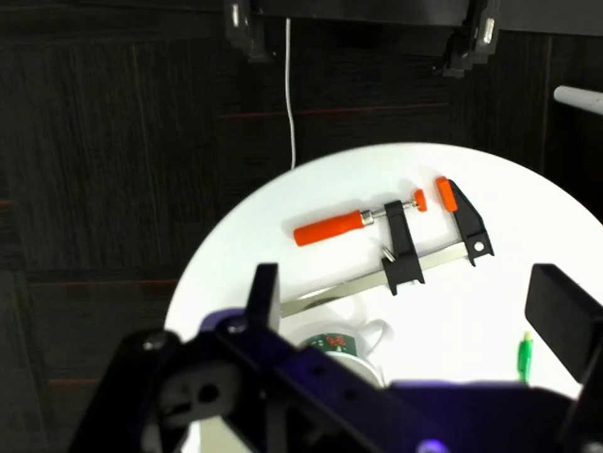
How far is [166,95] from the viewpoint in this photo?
49.00 inches

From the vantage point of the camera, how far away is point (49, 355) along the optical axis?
150.3 cm

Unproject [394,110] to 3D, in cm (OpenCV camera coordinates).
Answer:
(23.9, -29.9, 118.1)

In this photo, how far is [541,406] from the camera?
0.088 metres

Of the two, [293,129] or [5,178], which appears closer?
[293,129]

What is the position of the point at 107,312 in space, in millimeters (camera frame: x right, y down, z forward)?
(-597, 264, 1437)

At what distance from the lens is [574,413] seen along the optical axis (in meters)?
0.075

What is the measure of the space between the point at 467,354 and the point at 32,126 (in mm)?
1285

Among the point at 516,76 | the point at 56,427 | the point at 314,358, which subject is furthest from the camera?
the point at 56,427

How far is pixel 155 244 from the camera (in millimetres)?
1357

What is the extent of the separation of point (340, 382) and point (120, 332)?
1.505 meters

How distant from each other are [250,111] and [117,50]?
380mm

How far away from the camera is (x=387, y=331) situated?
1.798 ft

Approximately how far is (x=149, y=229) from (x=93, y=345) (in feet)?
1.444

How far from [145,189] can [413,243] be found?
98.9 cm

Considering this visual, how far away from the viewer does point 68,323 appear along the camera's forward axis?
57.59 inches

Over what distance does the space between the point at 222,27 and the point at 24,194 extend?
2.461ft

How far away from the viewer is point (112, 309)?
4.692 feet

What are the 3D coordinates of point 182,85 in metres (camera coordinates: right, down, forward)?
(-0.315, -0.374, 1.234)

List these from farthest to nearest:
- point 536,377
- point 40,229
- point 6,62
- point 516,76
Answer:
point 40,229 → point 6,62 → point 516,76 → point 536,377

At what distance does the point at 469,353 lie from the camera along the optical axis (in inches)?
21.65

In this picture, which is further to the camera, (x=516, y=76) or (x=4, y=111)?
(x=4, y=111)

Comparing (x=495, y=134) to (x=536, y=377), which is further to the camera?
(x=495, y=134)
